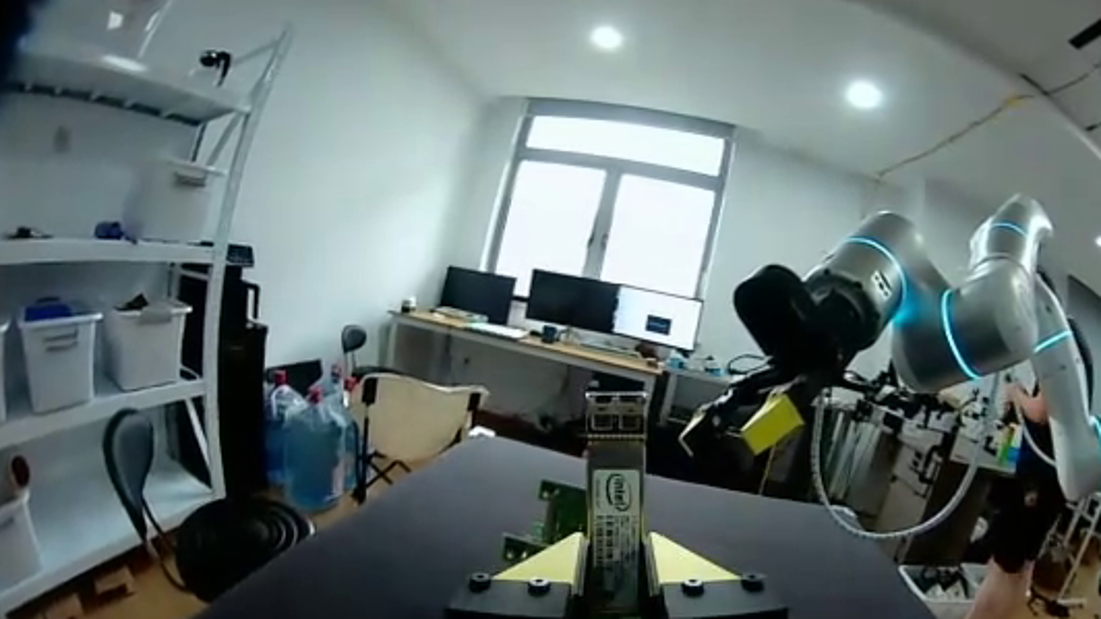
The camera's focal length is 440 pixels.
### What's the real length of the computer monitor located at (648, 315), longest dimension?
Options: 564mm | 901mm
564mm

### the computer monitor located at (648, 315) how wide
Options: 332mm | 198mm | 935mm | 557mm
332mm

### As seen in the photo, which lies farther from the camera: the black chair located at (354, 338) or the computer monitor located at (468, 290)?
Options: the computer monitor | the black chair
the computer monitor

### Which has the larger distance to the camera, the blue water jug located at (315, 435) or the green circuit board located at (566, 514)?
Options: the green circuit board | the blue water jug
the blue water jug

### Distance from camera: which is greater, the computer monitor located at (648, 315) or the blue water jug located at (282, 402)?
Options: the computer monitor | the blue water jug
the computer monitor

